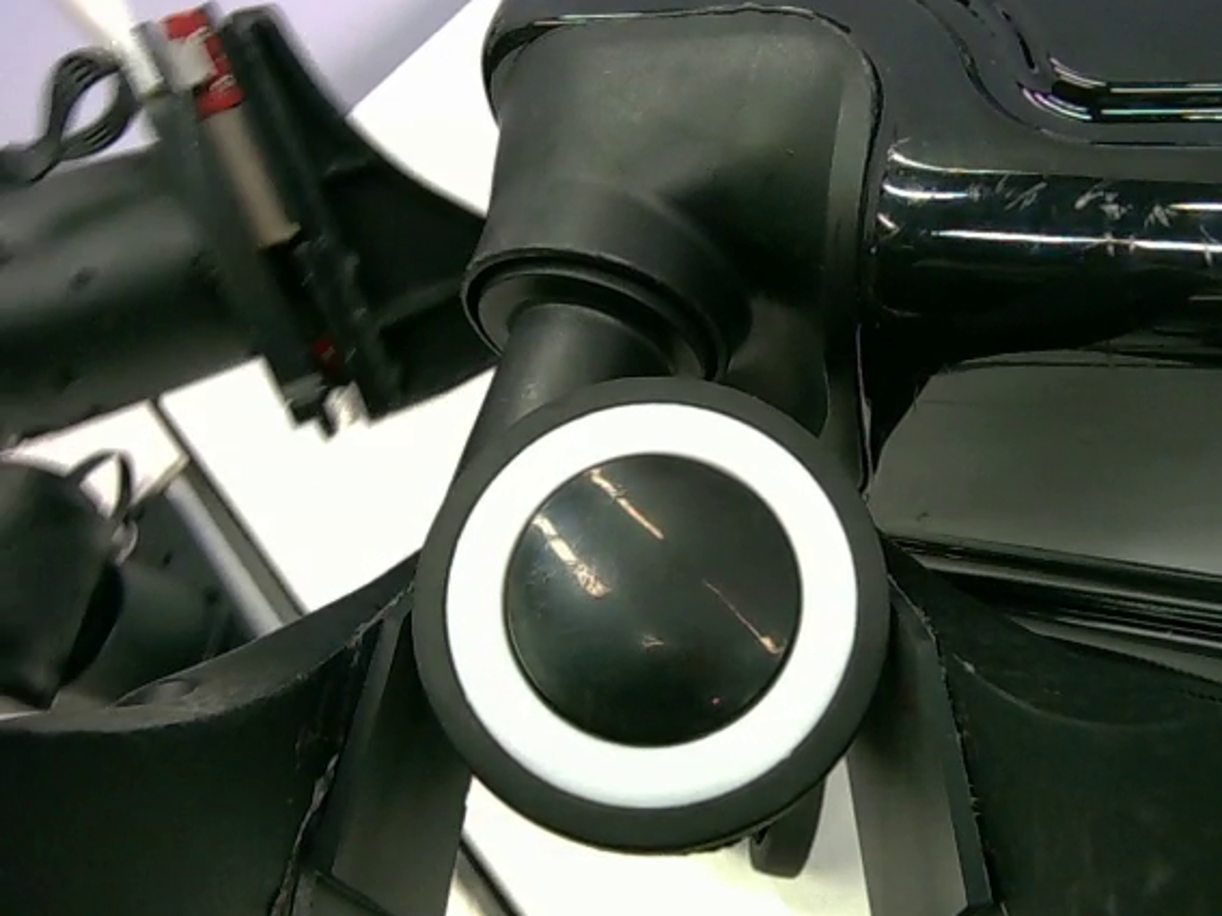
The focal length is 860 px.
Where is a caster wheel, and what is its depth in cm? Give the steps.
Pixel: (651, 617)
Opposite edges: (545, 826), (757, 402)
Apparent span = √((757 − 545)² + (826 − 402)²) = 474 px
Real span ≈ 5.8 cm
Depth = focal length × real span / apparent span = 860 × 5.8 / 474 = 10.5 cm
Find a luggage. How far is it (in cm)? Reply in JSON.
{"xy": [1121, 218], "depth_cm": 11.5}
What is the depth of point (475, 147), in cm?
51.6
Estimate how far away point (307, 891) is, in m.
0.096
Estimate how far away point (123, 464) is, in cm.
47.3
